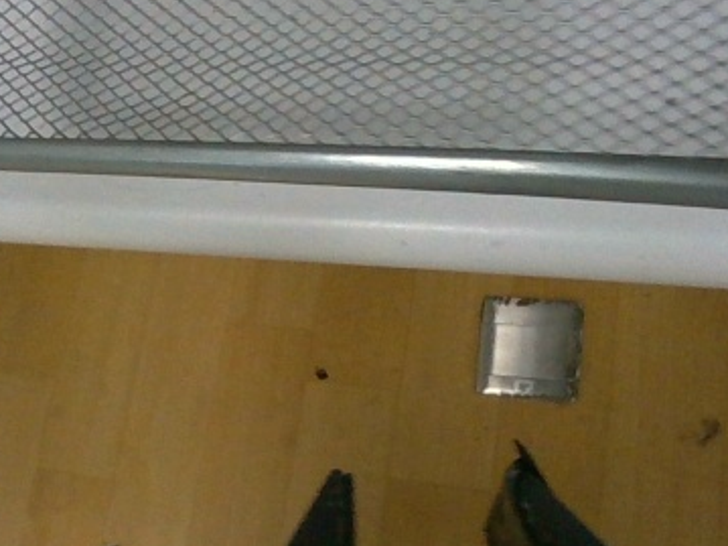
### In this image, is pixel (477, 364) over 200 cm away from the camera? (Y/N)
N.

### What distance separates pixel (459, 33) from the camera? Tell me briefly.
Around 22.9 cm.

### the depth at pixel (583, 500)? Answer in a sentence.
The camera is 86.7 cm from pixel (583, 500).

